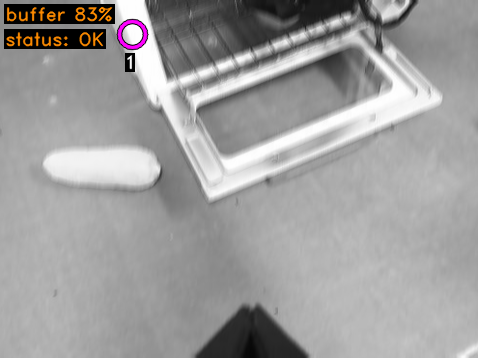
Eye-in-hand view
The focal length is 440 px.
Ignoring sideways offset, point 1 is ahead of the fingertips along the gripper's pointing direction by 37.1 centimetres.
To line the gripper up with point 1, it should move 11.7 centimetres to the left and 10.2 centimetres up.
